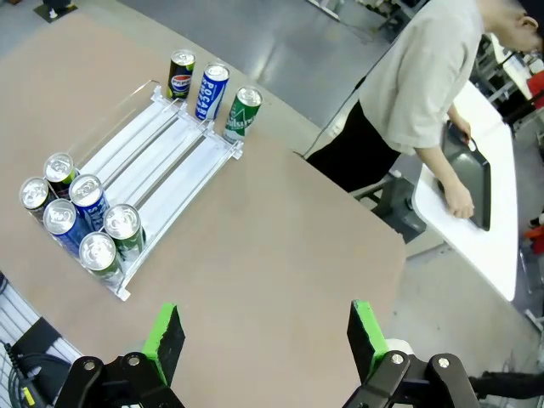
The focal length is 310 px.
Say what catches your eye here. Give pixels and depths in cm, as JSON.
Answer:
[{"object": "dark tray", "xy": [477, 186], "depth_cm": 96.4}]

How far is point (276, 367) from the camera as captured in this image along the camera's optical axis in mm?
513

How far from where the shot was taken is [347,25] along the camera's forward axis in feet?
9.009

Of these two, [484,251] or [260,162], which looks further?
[484,251]

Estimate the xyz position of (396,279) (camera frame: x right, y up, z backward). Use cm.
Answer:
(29.0, -15.9, -67.5)

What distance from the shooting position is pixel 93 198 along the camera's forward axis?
378mm

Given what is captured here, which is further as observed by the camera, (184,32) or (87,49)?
(184,32)

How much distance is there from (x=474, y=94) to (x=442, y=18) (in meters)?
1.074

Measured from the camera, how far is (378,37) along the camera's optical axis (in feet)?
9.462

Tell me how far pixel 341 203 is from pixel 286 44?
2.030 metres

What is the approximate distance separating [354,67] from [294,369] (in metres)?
2.563

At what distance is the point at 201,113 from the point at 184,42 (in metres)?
1.657

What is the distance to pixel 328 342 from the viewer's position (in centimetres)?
56.4

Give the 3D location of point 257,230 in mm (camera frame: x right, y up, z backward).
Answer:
(-29, -37, -600)

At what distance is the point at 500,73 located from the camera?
108.39 inches

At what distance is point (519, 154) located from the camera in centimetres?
330.0

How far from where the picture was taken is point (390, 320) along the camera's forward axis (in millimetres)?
1652

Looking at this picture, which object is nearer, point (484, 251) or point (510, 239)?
point (484, 251)
